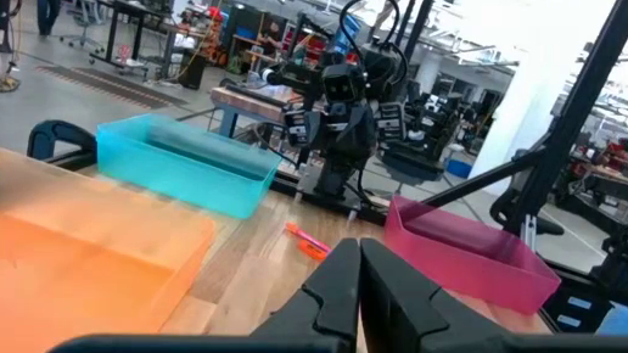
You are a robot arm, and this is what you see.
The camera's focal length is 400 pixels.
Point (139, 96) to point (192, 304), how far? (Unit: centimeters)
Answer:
452.9
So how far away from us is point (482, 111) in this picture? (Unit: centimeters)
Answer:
451.2
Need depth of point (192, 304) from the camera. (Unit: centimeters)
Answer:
38.7
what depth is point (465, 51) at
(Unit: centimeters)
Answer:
454.2
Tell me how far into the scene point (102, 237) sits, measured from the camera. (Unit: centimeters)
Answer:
43.2
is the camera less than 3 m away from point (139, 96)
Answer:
No.
